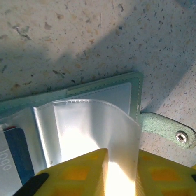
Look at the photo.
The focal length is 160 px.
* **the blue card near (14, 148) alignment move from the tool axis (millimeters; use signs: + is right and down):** -48, -20
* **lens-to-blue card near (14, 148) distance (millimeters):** 72
